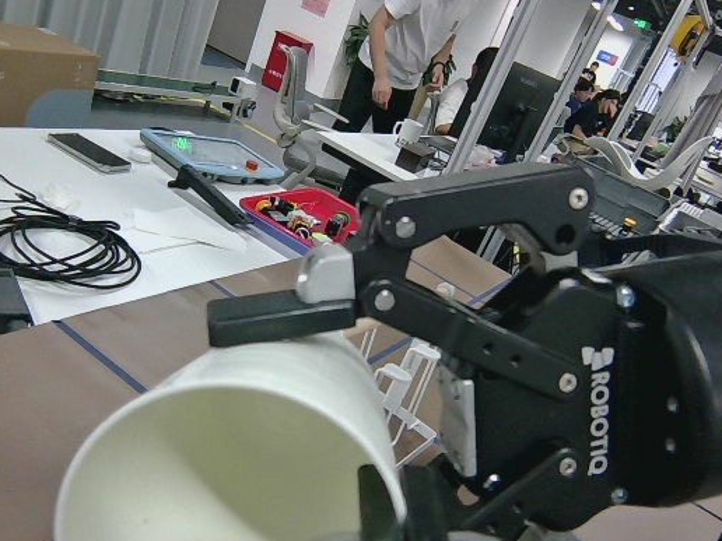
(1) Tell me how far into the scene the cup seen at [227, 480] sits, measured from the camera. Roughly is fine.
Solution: 20 centimetres
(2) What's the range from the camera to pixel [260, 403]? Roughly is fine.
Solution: 21 centimetres
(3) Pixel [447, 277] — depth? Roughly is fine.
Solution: 125 centimetres
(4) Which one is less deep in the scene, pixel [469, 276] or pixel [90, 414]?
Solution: pixel [90, 414]
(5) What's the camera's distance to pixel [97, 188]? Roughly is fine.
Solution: 119 centimetres
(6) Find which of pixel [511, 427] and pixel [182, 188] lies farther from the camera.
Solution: pixel [182, 188]
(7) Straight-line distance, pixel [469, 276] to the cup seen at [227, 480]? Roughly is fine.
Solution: 113 centimetres
